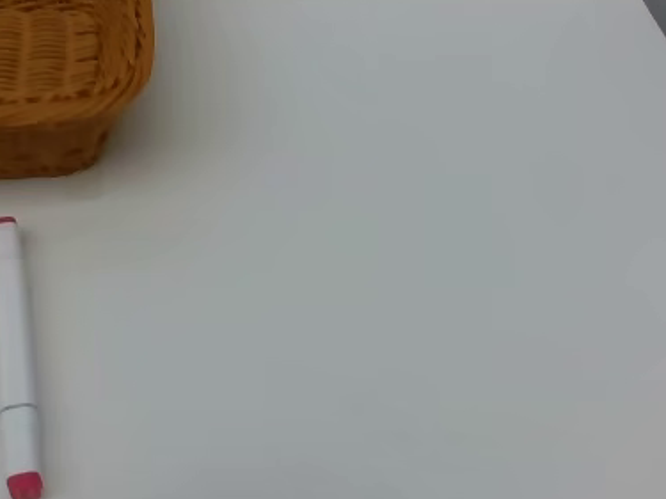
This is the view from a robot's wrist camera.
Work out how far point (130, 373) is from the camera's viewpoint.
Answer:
roughly 453 millimetres
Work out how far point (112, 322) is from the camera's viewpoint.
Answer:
roughly 473 millimetres
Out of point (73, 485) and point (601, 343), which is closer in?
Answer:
point (73, 485)
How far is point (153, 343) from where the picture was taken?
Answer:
roughly 465 millimetres
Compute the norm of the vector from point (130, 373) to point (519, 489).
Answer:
roughly 165 millimetres
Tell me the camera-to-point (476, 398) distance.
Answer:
roughly 454 millimetres
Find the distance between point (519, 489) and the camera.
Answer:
roughly 426 millimetres
